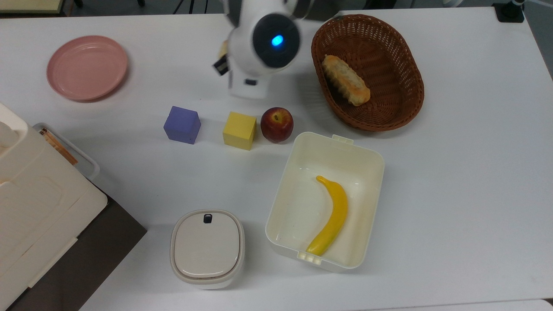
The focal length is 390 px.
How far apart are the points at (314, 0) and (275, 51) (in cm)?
10.5
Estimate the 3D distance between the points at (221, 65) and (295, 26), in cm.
27.4
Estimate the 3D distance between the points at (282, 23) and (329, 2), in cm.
9.9
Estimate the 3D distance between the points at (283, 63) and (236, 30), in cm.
8.5
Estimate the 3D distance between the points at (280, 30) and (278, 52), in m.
0.028
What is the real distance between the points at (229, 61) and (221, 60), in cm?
13.4
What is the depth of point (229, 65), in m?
0.641
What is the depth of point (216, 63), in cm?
75.2
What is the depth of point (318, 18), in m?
0.584
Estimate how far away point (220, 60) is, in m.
0.759
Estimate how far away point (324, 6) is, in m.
0.556
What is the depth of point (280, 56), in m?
0.517
